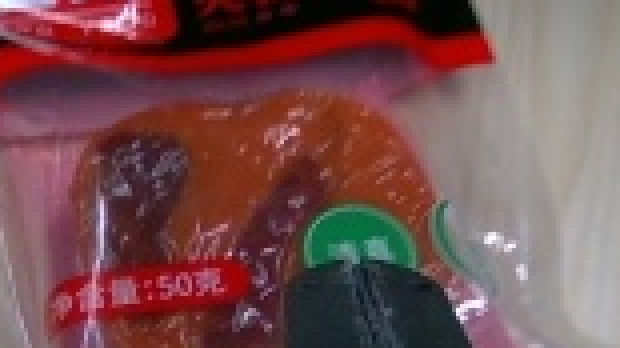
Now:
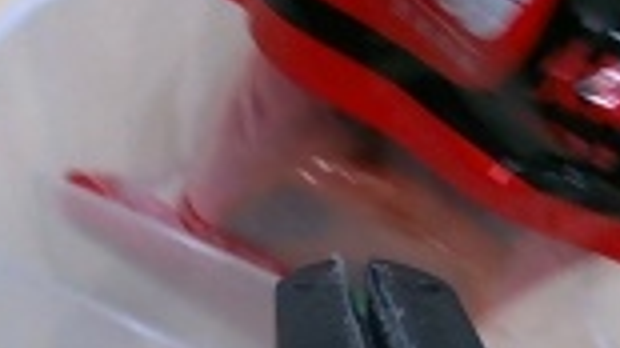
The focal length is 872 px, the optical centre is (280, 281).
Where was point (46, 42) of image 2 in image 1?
out of view
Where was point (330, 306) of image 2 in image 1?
on the gripper
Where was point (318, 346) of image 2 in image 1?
on the gripper
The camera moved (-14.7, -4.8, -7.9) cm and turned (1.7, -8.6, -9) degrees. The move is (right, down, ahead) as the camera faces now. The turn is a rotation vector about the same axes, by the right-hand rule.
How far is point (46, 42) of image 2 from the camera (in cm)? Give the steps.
Match in image 1: out of view, so can't triangulate
Estimated depth ≈ 18.5 cm
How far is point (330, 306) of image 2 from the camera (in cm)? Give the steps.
Match in image 1: it moves with the camera, so can't triangulate
Estimated depth ≈ 9.3 cm
